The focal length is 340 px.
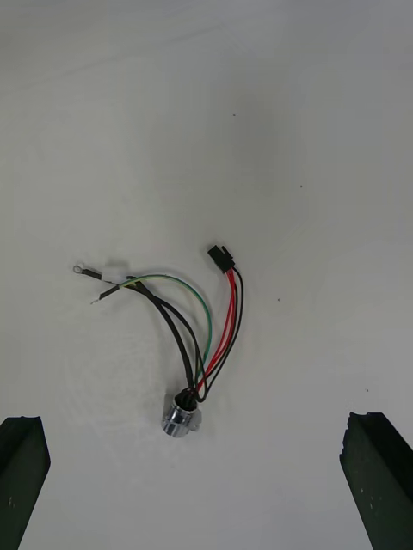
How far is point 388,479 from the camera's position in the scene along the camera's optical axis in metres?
0.08

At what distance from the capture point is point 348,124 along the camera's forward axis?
12.53 inches

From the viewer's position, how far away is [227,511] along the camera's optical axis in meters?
0.30

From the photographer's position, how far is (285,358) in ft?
1.02

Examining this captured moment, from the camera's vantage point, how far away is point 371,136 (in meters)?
0.32

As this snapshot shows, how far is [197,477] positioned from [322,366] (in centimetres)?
15.2

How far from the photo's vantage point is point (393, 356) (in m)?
0.32

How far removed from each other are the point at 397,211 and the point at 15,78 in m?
0.38

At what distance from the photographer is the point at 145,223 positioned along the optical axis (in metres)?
0.31

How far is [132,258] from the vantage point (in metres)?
0.31

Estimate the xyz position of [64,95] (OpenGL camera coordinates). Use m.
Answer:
(-0.127, 0.163, -0.306)

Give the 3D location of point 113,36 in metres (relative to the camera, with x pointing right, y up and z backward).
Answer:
(-0.084, 0.220, -0.309)

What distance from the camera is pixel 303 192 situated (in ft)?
1.03

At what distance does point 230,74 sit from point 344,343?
27.4 centimetres

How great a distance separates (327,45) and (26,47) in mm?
281

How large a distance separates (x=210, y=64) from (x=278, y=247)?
0.18m

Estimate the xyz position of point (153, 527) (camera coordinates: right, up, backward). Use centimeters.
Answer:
(-4.5, -23.0, -30.1)

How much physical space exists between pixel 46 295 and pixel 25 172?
113 mm
